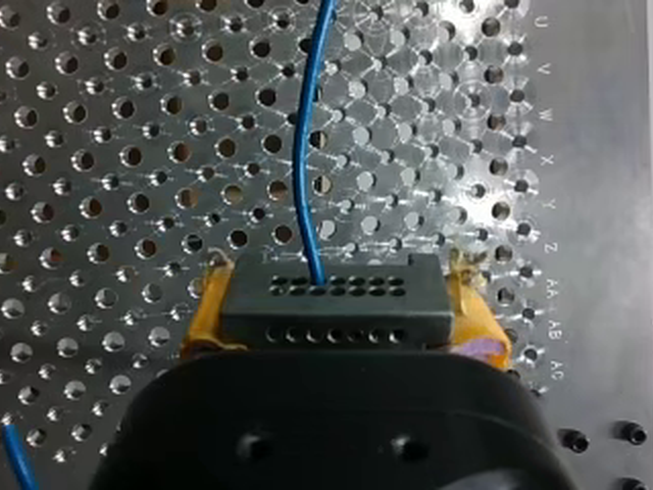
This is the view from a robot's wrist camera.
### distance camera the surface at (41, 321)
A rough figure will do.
11 inches

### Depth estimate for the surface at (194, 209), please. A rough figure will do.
11 inches

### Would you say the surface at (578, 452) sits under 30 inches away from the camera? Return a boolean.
true

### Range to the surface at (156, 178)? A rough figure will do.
11 inches

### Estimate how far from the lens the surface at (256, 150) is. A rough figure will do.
10 inches

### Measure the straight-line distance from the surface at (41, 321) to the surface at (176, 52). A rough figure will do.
5 inches

